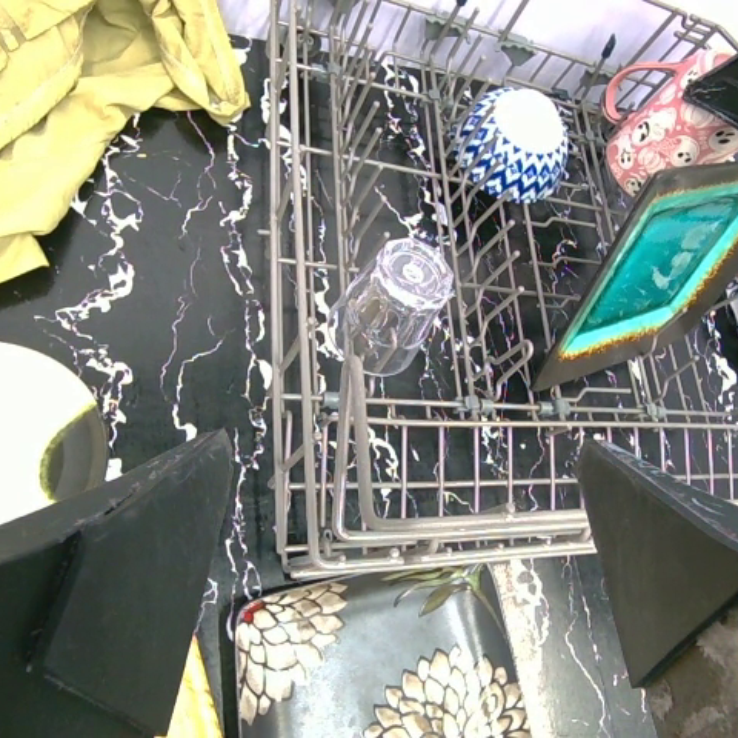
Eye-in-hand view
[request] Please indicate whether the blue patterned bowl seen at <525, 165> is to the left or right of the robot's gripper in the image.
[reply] Right
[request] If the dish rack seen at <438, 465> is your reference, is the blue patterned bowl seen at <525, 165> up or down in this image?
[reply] Up
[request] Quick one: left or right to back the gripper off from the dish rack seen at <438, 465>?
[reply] Left
